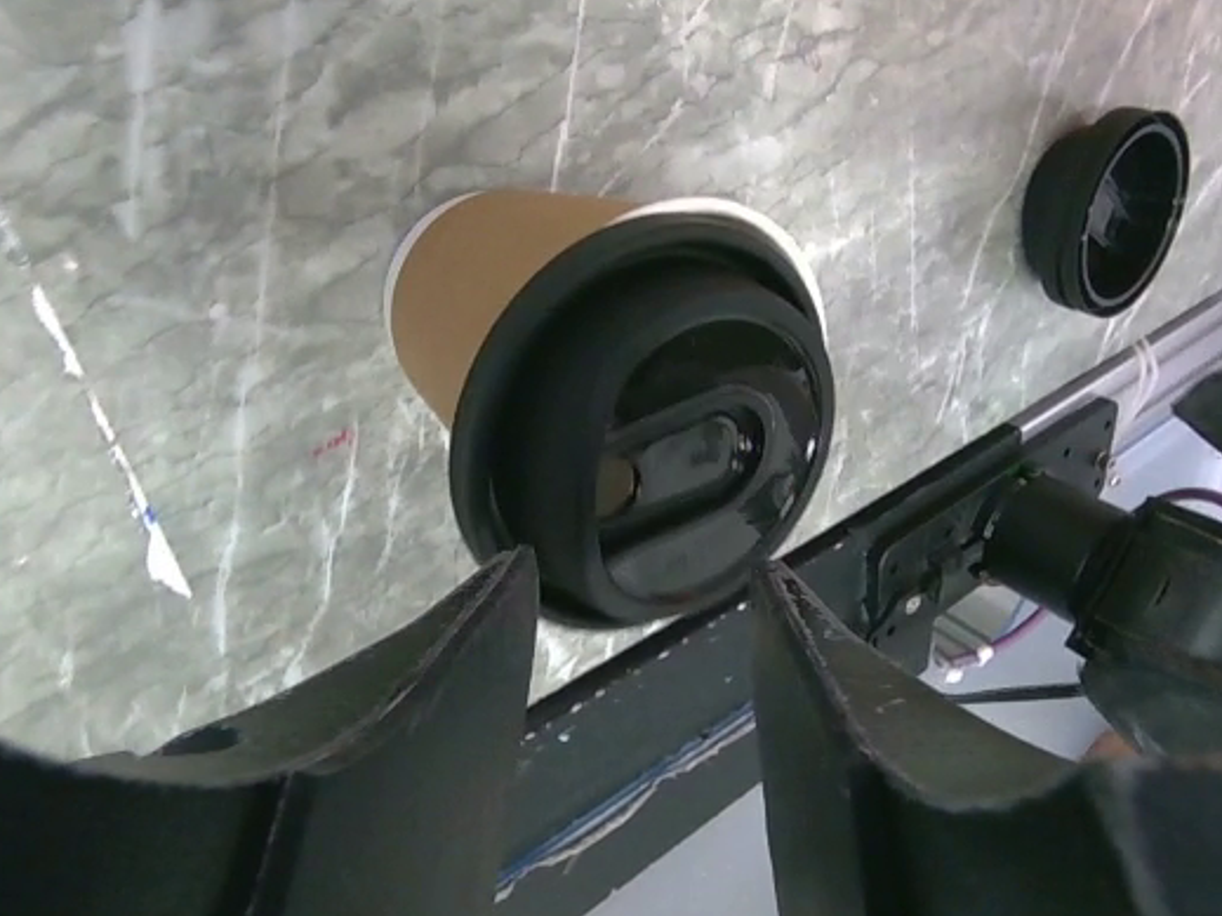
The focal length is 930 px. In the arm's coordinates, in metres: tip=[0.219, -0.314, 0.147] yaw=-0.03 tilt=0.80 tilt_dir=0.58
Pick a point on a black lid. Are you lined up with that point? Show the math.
Black lid: pixel (1107, 194)
Spot straight below the gripper: (562, 519)
Error right in the image ≈ 0.345 m
Error up in the image ≈ 0.011 m
Image right, in the arm's axes = (cos(yaw), sin(yaw)) = (cos(-0.03), sin(-0.03)) = (1.000, -0.030)
Image up, in the arm's axes = (-sin(yaw), cos(yaw)) = (0.030, 1.000)
Move = error right × image right + error up × image up = 0.345 × (1.000, -0.030) + 0.011 × (0.030, 1.000) = (0.345, 0.001) m
New position = tip + move = (0.219, -0.314) + (0.345, 0.001) = (0.564, -0.313) m
Distance to move = √(0.345² + 0.001²) = 0.345 m
Lined up (within 0.02 m)? 0.345 ≥ 0.02, so no
